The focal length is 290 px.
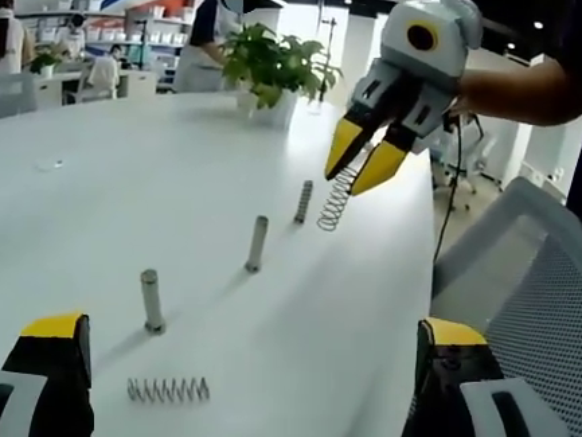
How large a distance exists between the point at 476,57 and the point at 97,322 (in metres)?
5.85

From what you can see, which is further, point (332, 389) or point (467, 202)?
point (467, 202)

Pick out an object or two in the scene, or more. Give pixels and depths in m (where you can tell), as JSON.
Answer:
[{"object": "loose spring", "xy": [168, 390], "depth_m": 0.148}, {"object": "held spring", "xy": [336, 203]}]

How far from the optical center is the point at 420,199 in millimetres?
558

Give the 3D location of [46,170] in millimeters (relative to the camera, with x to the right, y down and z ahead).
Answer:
(-404, -70, 339)

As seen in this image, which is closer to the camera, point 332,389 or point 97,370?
point 97,370

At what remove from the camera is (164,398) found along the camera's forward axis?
0.14m

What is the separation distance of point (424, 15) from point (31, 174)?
55.8 centimetres

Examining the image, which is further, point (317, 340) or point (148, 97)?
point (148, 97)

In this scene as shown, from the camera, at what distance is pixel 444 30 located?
158 millimetres

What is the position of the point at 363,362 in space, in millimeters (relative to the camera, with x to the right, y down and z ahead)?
(60, 115, 203)

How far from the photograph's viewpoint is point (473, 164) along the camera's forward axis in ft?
9.46

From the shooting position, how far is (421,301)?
0.28 m

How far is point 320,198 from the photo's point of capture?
0.46 m

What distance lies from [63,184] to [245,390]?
37.7 centimetres

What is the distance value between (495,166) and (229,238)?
17.497 feet

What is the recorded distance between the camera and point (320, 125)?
1.06 m

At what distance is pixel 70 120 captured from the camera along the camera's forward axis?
23.92 inches
